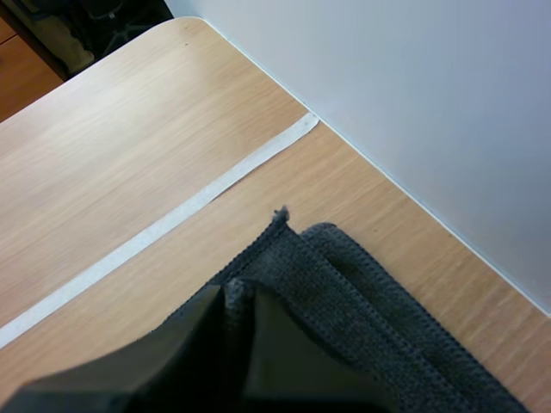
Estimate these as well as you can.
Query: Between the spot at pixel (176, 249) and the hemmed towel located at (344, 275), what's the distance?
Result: About 9 cm
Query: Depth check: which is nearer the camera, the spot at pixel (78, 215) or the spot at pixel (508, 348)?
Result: The spot at pixel (508, 348)
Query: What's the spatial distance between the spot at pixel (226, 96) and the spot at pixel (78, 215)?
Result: About 12 cm
